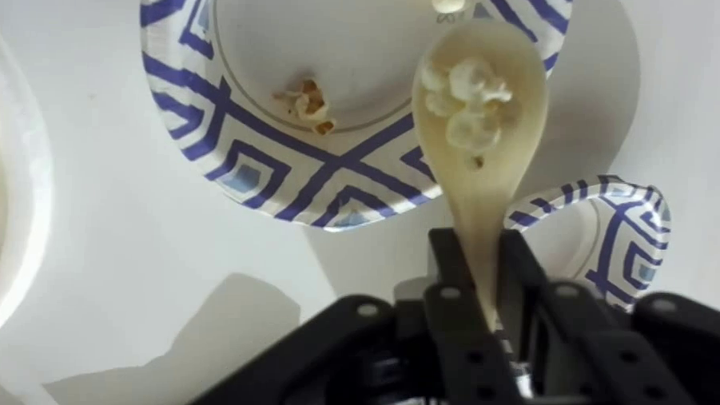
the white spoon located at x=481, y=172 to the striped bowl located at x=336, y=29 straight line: 3.6 inches.
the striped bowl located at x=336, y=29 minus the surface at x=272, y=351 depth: 4.2 inches.
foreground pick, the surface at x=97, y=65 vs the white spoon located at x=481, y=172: The white spoon located at x=481, y=172.
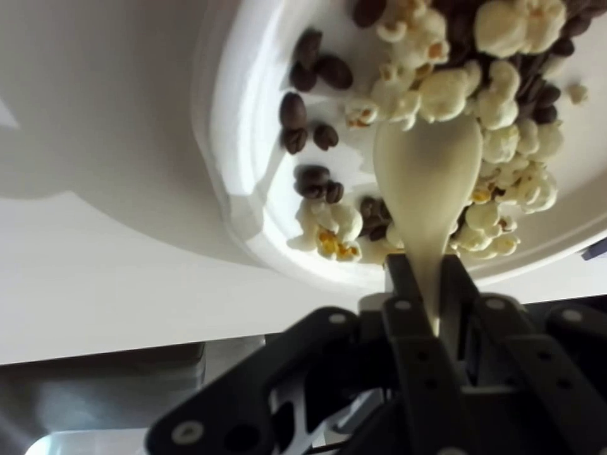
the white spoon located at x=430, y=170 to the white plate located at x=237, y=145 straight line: 2.5 inches.
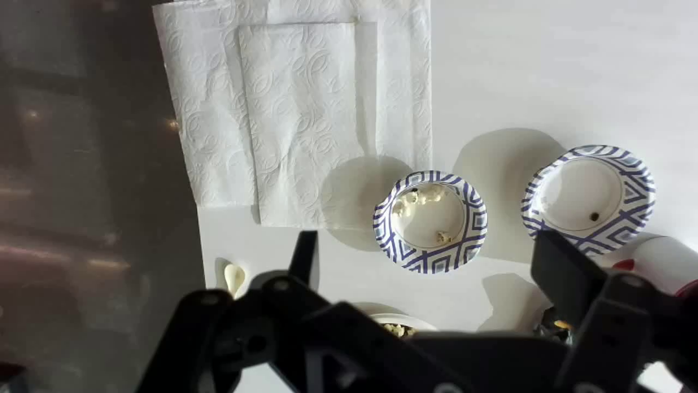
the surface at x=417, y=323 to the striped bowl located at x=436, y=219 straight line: 7.0 inches.
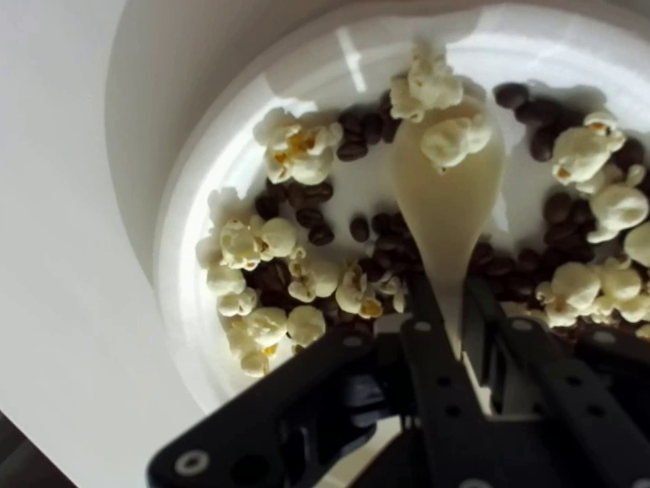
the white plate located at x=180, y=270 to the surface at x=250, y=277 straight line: 1.0 inches.
